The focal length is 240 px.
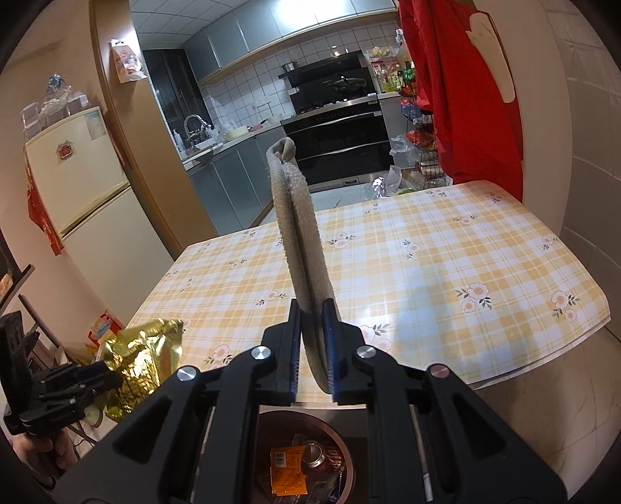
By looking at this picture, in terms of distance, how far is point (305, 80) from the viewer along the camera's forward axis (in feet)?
6.76

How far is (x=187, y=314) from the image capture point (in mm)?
538

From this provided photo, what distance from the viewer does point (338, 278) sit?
483mm

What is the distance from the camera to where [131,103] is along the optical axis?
82.0 cm

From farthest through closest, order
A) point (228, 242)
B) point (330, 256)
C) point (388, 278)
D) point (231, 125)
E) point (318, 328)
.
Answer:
point (231, 125) → point (228, 242) → point (330, 256) → point (388, 278) → point (318, 328)

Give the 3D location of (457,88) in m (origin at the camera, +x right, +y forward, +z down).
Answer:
(0.414, 0.466, -0.452)

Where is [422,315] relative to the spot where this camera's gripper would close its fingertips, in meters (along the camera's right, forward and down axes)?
(0.175, 0.211, 0.070)

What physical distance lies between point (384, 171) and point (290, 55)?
1676 mm

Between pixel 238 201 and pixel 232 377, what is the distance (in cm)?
191.4

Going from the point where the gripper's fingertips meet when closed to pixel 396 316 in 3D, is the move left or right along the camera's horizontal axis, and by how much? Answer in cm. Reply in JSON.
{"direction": "right", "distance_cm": 13.7}

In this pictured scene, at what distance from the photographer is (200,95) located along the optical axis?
7.442 ft

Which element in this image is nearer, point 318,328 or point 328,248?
point 318,328

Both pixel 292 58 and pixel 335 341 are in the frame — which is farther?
pixel 292 58

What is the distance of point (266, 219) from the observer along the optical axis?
7.106 ft

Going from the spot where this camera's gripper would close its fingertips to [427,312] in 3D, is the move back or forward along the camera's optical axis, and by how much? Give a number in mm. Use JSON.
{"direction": "forward", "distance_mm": 212}

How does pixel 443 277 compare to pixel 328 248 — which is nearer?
pixel 443 277

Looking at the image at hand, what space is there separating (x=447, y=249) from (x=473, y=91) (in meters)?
0.48

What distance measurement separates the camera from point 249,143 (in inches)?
80.17

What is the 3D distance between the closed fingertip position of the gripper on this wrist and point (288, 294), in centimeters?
37.0

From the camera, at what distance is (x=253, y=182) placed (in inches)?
81.49

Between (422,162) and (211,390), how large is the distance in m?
1.69

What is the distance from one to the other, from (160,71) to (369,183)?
8.742ft

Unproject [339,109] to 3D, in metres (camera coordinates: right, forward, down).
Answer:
(0.248, 1.805, -1.204)

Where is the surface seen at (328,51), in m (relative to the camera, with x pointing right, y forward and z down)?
(0.180, 1.877, -2.078)

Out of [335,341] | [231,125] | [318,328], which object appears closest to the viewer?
[335,341]

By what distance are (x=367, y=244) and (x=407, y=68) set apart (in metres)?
1.28

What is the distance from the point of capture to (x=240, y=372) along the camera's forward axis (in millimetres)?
65
